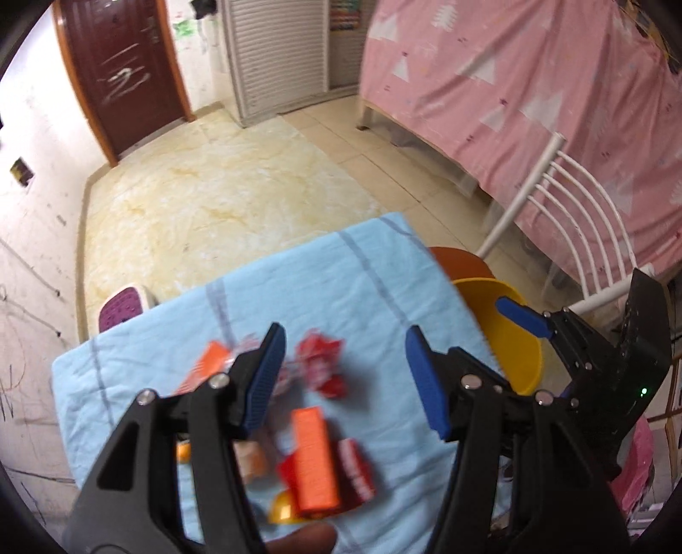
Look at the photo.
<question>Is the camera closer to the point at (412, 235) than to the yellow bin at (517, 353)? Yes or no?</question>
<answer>yes</answer>
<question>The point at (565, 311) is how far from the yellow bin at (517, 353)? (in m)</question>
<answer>0.30m</answer>
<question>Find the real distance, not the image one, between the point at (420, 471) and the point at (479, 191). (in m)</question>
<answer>1.64m</answer>
